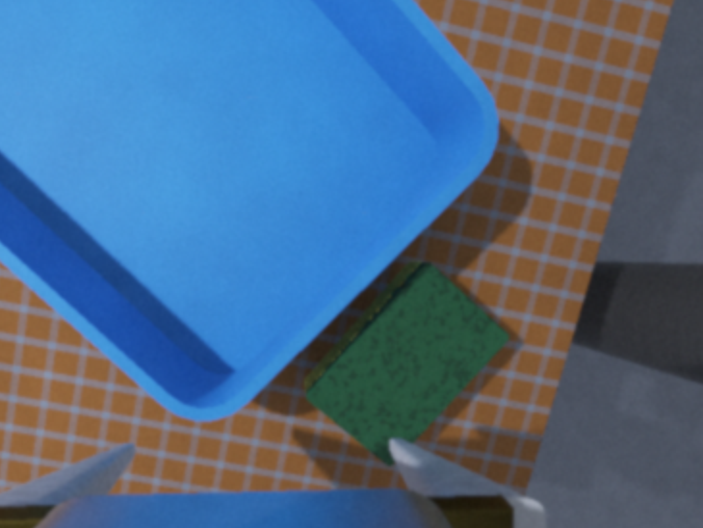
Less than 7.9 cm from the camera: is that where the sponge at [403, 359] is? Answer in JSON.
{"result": false}
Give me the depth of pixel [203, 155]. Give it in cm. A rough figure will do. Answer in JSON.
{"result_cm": 19}
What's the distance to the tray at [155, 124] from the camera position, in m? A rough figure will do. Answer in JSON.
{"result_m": 0.19}
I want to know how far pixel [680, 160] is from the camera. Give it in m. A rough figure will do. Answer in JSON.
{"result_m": 1.17}
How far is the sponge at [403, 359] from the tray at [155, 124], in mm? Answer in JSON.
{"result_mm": 175}
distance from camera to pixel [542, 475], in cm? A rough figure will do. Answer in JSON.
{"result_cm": 113}
